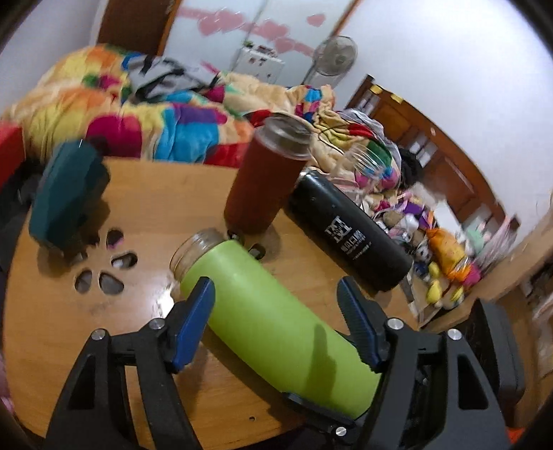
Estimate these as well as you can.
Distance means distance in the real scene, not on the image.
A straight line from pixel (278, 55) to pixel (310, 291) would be 2.273 m long.
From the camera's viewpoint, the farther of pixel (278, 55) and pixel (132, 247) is pixel (278, 55).
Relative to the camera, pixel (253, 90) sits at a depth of 0.895 m.
